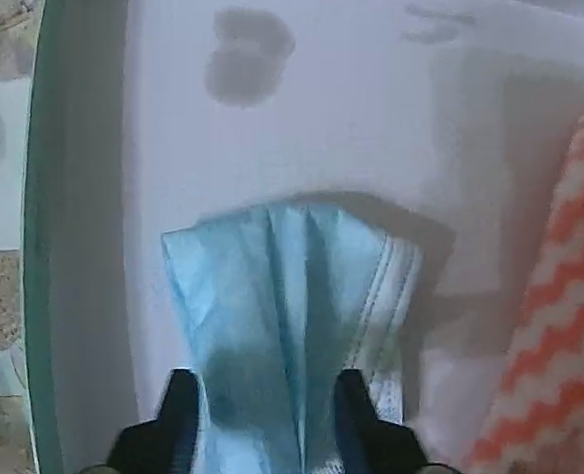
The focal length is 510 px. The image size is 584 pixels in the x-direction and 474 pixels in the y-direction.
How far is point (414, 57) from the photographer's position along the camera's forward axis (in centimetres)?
19.6

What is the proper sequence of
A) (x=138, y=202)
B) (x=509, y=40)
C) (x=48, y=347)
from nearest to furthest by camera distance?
(x=48, y=347) → (x=138, y=202) → (x=509, y=40)

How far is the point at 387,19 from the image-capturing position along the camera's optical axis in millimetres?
198

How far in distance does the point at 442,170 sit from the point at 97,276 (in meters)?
0.130

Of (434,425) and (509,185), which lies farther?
(509,185)

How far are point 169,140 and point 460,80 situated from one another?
122 millimetres

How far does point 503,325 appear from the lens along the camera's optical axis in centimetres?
17.6

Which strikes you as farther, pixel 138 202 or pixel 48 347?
pixel 138 202

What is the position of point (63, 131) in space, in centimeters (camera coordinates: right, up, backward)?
(-7.7, 3.6, -15.6)

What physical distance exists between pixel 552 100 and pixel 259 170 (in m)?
0.145

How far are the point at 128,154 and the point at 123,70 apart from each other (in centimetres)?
3.4

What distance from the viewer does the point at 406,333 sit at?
0.168m

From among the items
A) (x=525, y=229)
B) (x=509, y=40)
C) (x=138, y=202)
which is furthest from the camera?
(x=509, y=40)

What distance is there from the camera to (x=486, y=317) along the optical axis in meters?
0.176

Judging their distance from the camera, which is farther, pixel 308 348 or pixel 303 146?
pixel 303 146

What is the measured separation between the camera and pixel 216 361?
13.4 cm

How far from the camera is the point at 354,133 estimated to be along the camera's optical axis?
0.181 meters

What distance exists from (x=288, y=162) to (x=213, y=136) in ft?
0.089

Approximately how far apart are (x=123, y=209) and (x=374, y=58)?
0.113 metres

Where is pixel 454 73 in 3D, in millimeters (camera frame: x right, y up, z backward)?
(69, 69, -198)

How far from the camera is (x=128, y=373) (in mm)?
146

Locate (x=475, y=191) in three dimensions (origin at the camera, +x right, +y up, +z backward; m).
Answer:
(0.071, 0.018, -0.186)

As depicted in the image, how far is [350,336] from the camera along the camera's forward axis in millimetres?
145
